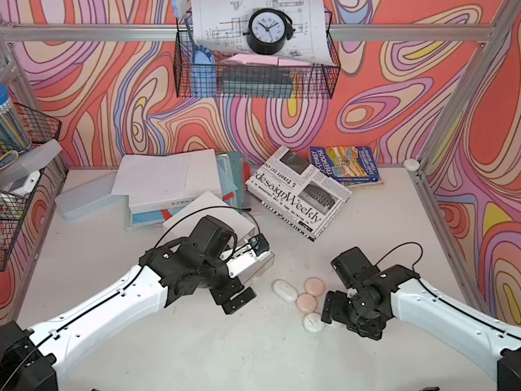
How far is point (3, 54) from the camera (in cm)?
93.8
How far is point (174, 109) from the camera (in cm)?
111.3
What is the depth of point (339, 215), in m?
1.092
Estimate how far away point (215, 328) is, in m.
0.905
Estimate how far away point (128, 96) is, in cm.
107.2
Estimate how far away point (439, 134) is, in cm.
116.1
